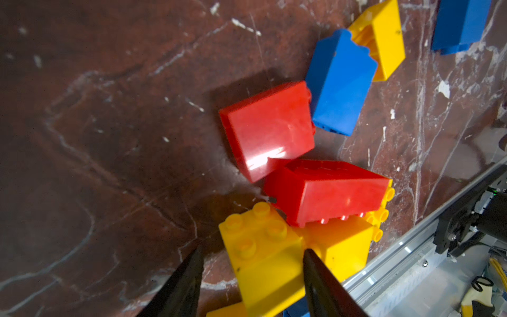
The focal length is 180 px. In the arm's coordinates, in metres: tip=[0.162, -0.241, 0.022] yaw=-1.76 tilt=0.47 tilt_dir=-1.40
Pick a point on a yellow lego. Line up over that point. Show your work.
Yellow lego: pixel (263, 247)
Going straight down, the gripper lands at: (251, 260)
Error right in the picture ≈ 0.002 m
Error up in the picture ≈ 0.017 m
Picture right, in the arm's axes = (cos(yaw), sin(yaw)) = (cos(-1.76), sin(-1.76)) = (-0.188, -0.982)
Picture up, in the arm's axes = (-sin(yaw), cos(yaw)) = (0.982, -0.188)
Move = error right · picture right + error up · picture up = 0.002 · (-0.188, -0.982) + 0.017 · (0.982, -0.188) = (0.016, -0.005) m
New position = tip + move = (0.162, -0.241) + (0.016, -0.005) = (0.178, -0.246) m
Distance to move = √(0.016² + (-0.005)²) = 0.017 m
Lined up already (within 0.02 m)? 0.017 < 0.02, so yes
